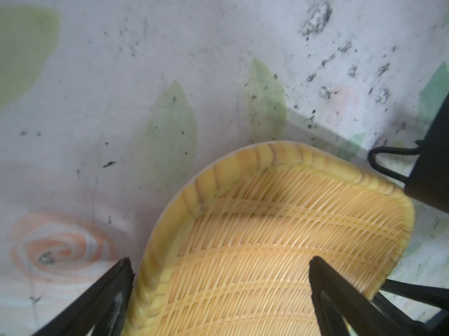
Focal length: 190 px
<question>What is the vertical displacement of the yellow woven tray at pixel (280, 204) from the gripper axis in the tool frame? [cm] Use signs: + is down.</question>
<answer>-1.7</answer>
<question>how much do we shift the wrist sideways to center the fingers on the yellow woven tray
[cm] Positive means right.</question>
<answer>3.5</answer>
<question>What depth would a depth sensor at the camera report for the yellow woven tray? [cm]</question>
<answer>11.0</answer>
